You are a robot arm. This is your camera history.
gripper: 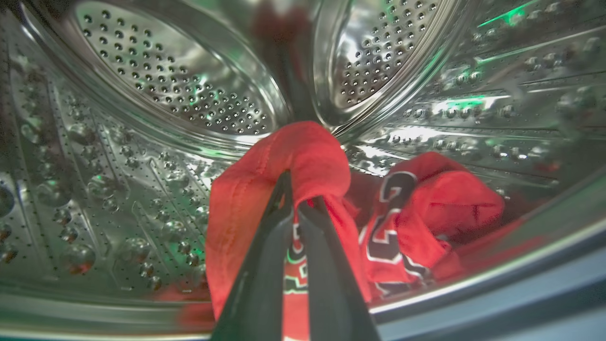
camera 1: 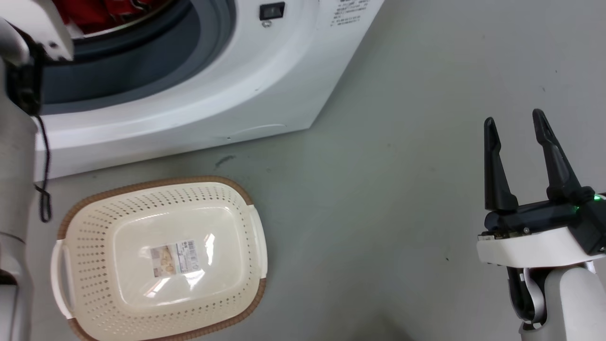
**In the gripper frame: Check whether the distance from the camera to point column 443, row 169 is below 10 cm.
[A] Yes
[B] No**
B

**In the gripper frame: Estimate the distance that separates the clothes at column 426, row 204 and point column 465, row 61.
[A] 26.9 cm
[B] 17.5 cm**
A

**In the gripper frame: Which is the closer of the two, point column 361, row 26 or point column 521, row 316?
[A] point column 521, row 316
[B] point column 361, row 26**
A

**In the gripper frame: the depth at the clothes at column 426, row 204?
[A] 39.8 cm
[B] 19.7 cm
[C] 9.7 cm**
B

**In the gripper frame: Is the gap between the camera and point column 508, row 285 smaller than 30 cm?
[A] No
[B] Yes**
B

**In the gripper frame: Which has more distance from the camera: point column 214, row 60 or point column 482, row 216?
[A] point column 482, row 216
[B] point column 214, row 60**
B

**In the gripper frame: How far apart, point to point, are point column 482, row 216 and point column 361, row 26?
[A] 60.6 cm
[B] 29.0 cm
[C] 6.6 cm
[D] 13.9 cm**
B

